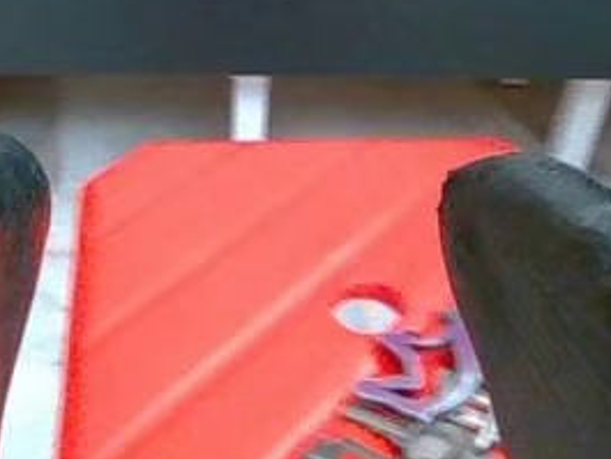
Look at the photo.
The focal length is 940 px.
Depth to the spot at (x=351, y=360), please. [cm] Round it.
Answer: 40 cm
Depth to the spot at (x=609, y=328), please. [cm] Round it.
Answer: 7 cm
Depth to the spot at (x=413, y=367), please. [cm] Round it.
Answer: 39 cm
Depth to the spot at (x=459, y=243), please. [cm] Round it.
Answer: 10 cm
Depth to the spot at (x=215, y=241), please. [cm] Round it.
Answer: 45 cm
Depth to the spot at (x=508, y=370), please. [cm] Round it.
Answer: 9 cm
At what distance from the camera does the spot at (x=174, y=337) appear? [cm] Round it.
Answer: 40 cm
